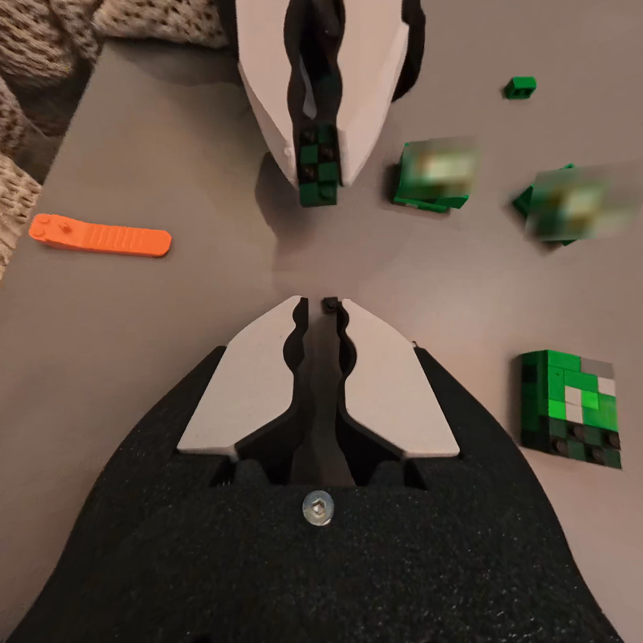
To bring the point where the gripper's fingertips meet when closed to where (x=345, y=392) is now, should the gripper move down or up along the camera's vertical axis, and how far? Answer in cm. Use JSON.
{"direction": "down", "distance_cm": 3.0}

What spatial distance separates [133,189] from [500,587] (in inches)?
8.97

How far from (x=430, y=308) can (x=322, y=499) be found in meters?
0.127

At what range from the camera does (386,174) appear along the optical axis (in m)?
0.177

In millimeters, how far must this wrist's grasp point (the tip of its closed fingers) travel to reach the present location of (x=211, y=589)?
116

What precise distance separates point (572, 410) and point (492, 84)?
0.228 meters

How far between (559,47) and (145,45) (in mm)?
316

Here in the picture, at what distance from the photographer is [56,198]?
0.165m

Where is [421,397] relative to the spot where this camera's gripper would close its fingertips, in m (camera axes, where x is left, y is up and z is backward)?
(-0.028, -0.031, 0.067)

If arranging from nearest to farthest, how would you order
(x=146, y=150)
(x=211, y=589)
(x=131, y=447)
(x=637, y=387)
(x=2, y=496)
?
(x=211, y=589)
(x=131, y=447)
(x=2, y=496)
(x=637, y=387)
(x=146, y=150)

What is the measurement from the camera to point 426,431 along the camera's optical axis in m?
0.067

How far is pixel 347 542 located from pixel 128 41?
32.3cm

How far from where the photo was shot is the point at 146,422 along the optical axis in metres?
0.068

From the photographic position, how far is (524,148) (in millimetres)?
185

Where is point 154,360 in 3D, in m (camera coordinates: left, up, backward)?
(0.088, -0.021, -0.142)

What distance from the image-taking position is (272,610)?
38 mm

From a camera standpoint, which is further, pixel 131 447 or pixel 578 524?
pixel 578 524

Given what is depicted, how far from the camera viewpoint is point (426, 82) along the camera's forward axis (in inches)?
7.77

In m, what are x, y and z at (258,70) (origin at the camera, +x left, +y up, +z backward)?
(0.026, 0.105, -0.113)

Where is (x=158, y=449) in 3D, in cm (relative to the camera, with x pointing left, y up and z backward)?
(3.8, -3.0, -6.2)

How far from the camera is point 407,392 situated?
0.255ft

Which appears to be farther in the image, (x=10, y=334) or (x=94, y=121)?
(x=94, y=121)

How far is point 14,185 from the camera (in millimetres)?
171

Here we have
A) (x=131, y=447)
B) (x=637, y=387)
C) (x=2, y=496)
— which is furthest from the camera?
(x=637, y=387)

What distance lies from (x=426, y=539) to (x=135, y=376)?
5.85 inches

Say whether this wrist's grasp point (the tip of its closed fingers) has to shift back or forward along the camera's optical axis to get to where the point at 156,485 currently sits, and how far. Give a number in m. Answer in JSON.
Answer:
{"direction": "back", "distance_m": 0.088}

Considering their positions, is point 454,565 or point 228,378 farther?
point 228,378
